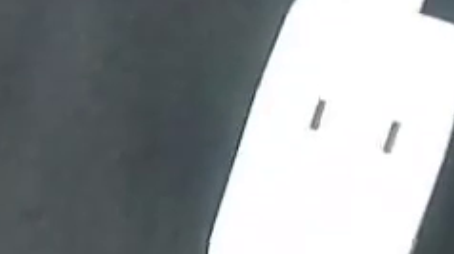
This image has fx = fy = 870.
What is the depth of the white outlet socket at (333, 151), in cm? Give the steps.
Physical span ≈ 2.9 cm
Endpoints: (247, 123), (434, 184)
Apparent span = √((434 - 247)² + (184 - 123)²) = 197 px
Distance = focal length · physical span / apparent span = 870 · 2.9 / 197 = 12.8 cm
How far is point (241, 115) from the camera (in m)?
0.153
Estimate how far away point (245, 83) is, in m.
0.152
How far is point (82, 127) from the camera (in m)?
0.154
